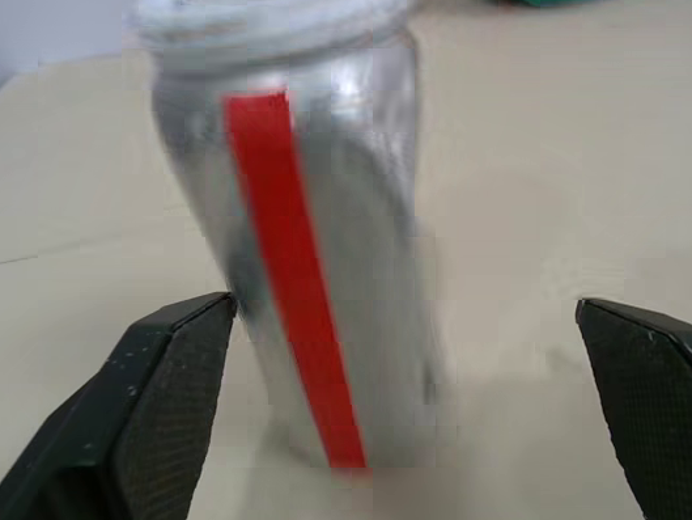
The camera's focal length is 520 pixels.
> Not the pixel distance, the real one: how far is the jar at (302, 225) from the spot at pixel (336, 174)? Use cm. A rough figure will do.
about 1 cm
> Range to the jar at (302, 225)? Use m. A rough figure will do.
about 0.09 m
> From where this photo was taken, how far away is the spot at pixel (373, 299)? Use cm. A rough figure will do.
about 10 cm
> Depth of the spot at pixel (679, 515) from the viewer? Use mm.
about 66 mm
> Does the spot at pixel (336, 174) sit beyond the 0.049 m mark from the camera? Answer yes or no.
yes
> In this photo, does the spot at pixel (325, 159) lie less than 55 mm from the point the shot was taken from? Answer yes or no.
no
